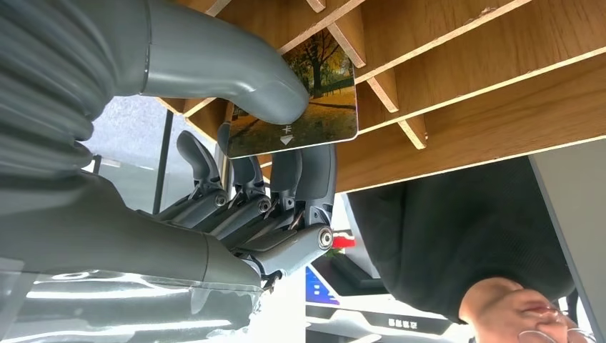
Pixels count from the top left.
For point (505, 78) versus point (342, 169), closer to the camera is point (505, 78).
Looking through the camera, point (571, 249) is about 7 inches away.
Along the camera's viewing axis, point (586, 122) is 4 inches out.
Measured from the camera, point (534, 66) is 4 inches away.
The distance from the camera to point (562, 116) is 4 inches.
